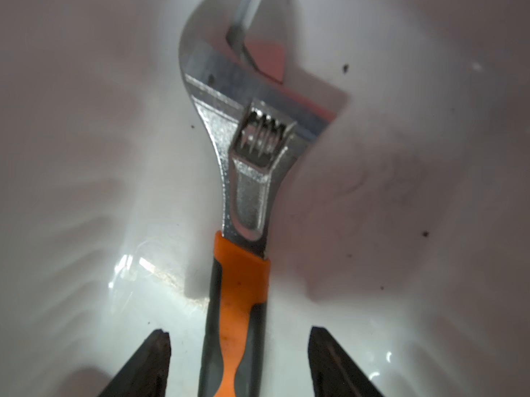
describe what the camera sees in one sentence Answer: An adjustable wrench with a two-tone grip lies on a pale, shiny surface with ribbed sides and a few dark specks, with two black gripper fingertips at the bottom edge.
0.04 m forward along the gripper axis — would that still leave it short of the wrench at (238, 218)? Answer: No
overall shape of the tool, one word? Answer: Elongated
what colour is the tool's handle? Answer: The handle is orange and dark grey.
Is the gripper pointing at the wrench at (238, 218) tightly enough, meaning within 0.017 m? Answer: No
